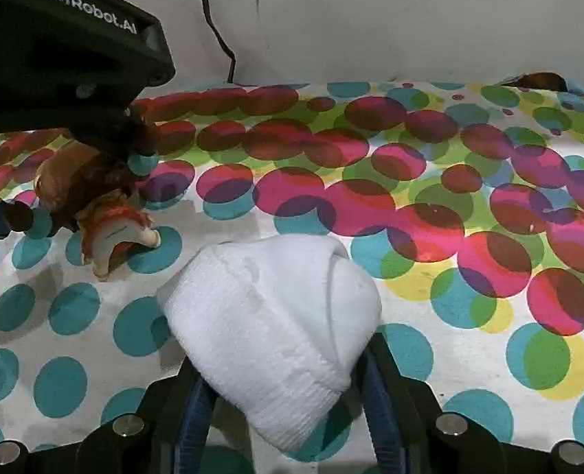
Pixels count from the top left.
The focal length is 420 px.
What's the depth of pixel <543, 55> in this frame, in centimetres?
Close to 20.6 cm.

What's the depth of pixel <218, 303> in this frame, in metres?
I'd estimate 0.093 m.

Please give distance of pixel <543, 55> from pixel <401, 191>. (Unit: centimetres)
14.4 cm or so.

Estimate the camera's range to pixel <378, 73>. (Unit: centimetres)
Maybe 23.1 cm.

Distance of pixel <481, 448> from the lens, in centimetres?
It's 6.6 cm away.

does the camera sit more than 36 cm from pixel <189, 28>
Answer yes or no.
no

